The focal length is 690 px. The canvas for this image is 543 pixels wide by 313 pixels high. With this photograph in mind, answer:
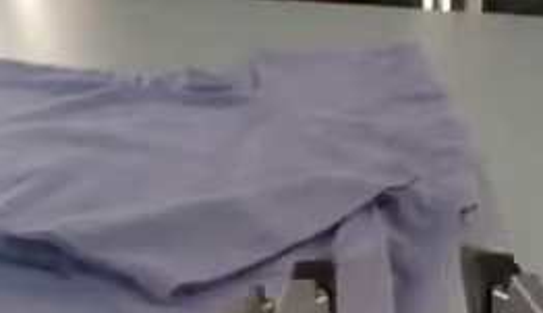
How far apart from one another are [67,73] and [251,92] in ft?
0.548

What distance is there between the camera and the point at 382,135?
479 millimetres

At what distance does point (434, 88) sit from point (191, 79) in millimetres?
197

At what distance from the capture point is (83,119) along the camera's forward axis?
1.775ft

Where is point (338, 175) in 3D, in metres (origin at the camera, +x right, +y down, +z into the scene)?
(0.042, 0.011, 0.423)

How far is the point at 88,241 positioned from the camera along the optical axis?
379 millimetres

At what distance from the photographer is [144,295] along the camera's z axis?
0.359 metres

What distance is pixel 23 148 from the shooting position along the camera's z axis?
0.506 meters

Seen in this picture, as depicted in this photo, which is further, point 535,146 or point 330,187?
point 535,146

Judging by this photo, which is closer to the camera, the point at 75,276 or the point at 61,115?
the point at 75,276

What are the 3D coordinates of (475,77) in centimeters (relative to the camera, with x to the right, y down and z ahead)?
(17.4, -6.7, 56.5)

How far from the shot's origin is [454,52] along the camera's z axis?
61.4 centimetres

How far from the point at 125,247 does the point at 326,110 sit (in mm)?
198

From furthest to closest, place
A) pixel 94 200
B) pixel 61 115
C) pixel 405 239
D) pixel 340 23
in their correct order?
pixel 340 23 → pixel 61 115 → pixel 94 200 → pixel 405 239

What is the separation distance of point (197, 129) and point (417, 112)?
161 millimetres

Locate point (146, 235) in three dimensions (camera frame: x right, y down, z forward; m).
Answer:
(-0.065, 0.042, 0.387)

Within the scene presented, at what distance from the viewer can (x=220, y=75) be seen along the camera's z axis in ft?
1.953

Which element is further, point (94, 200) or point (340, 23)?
point (340, 23)

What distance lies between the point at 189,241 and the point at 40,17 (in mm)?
497

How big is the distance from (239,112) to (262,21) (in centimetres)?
22.5

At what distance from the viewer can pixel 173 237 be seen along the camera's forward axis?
1.266 ft

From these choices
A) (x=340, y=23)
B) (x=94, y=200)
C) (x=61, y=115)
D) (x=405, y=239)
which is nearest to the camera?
(x=405, y=239)

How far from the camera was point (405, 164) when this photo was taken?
1.432 feet
